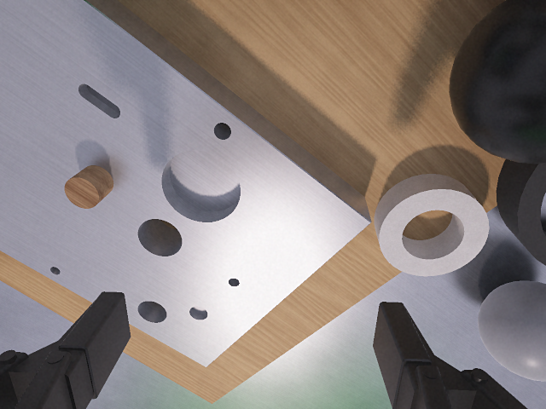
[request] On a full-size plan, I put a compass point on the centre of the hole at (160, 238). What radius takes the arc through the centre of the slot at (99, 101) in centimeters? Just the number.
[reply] 7.7
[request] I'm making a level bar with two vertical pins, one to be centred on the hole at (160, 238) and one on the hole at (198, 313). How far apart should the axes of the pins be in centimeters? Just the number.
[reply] 5.8
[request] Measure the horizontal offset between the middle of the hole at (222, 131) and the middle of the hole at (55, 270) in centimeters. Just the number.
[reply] 14.4
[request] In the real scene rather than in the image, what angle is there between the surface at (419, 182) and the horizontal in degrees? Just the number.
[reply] 90
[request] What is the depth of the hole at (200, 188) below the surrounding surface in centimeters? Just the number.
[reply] 1.2
